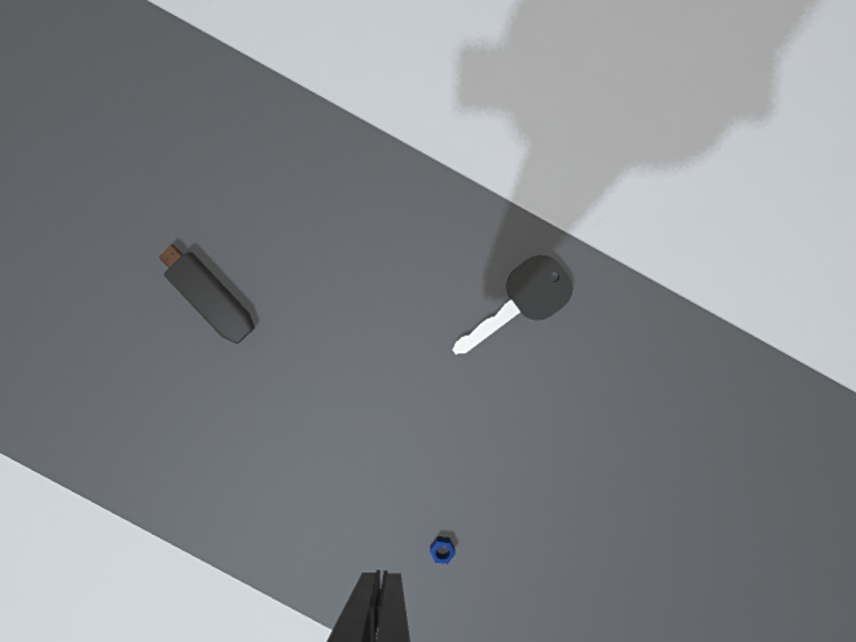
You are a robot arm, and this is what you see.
### what's the forward distance to the point at (804, 565) from the fingertips along the tool axis
(in inches) No need to be exact. Format: JSON
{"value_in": 4}

### which way to nudge the arm for the plug seen at (206, 294), left or right
Format: JSON
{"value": "left"}

### Do you need to move left to be aligned with the nut seen at (442, 557)? Format: JSON
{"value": false}

### lateral delta fingertips to the key seen at (526, 297)
(in inches) No need to be exact. Format: JSON Count right as positive.
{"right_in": 2}

### if the hand moves 6.9 in straight ahead, does it still fall short of the nut seen at (442, 557)
Format: JSON
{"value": false}

